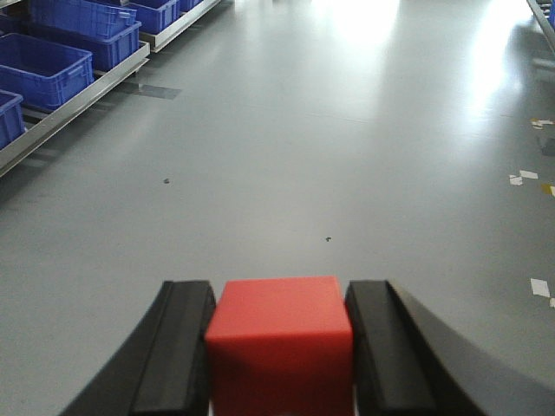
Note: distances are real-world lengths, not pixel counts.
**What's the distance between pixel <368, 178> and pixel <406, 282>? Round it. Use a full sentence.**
The real-world distance between pixel <368, 178> and pixel <406, 282> is approximately 0.6 m.

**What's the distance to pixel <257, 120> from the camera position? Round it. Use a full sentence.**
The range from the camera to pixel <257, 120> is 2.3 m.

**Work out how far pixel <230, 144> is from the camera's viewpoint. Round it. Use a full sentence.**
The estimated depth of pixel <230, 144> from the camera is 2.1 m.

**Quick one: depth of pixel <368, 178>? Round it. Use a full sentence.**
The estimated depth of pixel <368, 178> from the camera is 1.9 m.

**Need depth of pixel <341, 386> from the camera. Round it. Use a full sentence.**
The distance from the camera to pixel <341, 386> comes out to 0.1 m.

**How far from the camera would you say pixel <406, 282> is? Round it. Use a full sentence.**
Measured from the camera, pixel <406, 282> is 1.4 m away.

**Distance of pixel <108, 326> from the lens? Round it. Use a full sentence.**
From the viewpoint of this photo, pixel <108, 326> is 1.3 m away.

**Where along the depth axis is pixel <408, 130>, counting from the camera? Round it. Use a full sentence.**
From the viewpoint of this photo, pixel <408, 130> is 2.2 m away.

